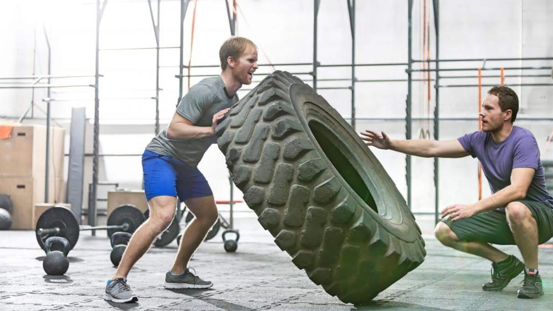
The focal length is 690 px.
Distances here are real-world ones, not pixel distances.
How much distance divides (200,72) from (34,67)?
8.39ft

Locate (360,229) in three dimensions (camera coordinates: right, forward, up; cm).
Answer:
(28, 232, -25)

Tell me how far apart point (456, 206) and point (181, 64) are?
3.69 meters

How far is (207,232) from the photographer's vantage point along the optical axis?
3156 millimetres

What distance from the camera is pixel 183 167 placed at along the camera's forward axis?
2.94m

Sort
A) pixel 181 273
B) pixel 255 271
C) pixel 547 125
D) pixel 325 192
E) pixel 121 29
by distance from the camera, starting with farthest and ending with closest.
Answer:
pixel 121 29 → pixel 547 125 → pixel 255 271 → pixel 181 273 → pixel 325 192

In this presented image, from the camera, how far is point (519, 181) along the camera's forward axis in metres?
2.92

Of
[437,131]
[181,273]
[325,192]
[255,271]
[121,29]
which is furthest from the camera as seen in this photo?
[121,29]

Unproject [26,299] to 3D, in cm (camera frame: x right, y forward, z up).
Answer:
(-98, 270, -56)

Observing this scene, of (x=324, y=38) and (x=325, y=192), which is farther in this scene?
(x=324, y=38)

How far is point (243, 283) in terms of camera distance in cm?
337

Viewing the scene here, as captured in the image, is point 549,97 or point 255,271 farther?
point 549,97

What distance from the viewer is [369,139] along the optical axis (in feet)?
10.4

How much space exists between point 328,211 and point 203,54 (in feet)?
26.2

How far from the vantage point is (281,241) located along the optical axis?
2.35m

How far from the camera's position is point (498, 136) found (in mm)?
3094

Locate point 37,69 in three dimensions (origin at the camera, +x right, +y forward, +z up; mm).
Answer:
(-3692, 10631, 1321)

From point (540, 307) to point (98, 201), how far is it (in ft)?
26.7

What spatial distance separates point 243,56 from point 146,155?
58 centimetres

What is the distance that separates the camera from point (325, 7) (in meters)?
9.61

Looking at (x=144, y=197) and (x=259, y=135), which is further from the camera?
(x=144, y=197)

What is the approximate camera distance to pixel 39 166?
900cm

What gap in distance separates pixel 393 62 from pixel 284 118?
7.11 m
